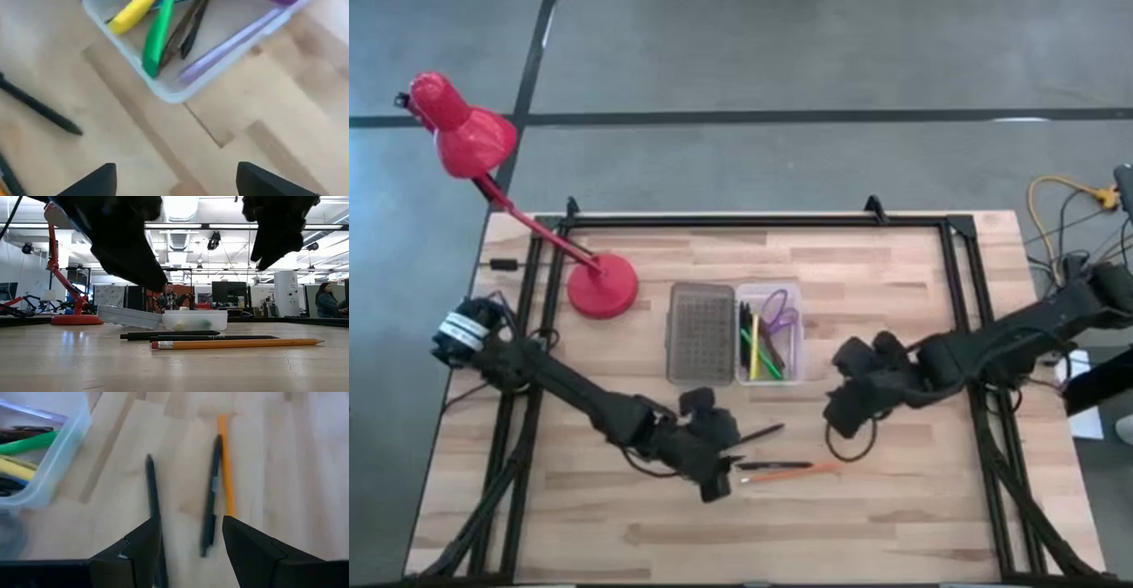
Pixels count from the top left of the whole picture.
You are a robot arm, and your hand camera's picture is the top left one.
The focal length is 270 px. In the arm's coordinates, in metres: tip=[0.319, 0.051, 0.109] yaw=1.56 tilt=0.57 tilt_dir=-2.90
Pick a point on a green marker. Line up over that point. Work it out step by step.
Green marker: at (159, 29)
Where the gripper would land: (193, 181)
Error right in the picture ≈ -0.023 m
Error up in the picture ≈ 0.122 m
Picture right, in the arm's axes = (cos(yaw), sin(yaw)) = (cos(1.56), sin(1.56)) = (0.011, 1.000)
Picture up, in the arm's axes = (-sin(yaw), cos(yaw)) = (-1.000, 0.011)
Move = error right × picture right + error up × picture up = -0.023 × (0.011, 1.000) + 0.122 × (-1.000, 0.011) = (-0.122, -0.022) m
New position = tip + move = (0.319, 0.051) + (-0.122, -0.022) = (0.197, 0.029) m
Distance to move = √((-0.122)² + (-0.022)²) = 0.124 m
Lined up before the move (within 0.02 m)? 0.124 ≥ 0.02, so no
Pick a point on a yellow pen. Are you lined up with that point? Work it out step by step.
Yellow pen: at (135, 7)
Where the gripper would land: (193, 181)
Error right in the picture ≈ -0.046 m
Error up in the picture ≈ 0.150 m
Picture right, in the arm's axes = (cos(yaw), sin(yaw)) = (cos(1.56), sin(1.56)) = (0.011, 1.000)
Picture up, in the arm's axes = (-sin(yaw), cos(yaw)) = (-1.000, 0.011)
Move = error right × picture right + error up × picture up = -0.046 × (0.011, 1.000) + 0.150 × (-1.000, 0.011) = (-0.151, -0.044) m
New position = tip + move = (0.319, 0.051) + (-0.151, -0.044) = (0.168, 0.007) m
Distance to move = √((-0.151)² + (-0.044)²) = 0.157 m
Lined up (within 0.02 m)? 0.157 ≥ 0.02, so no
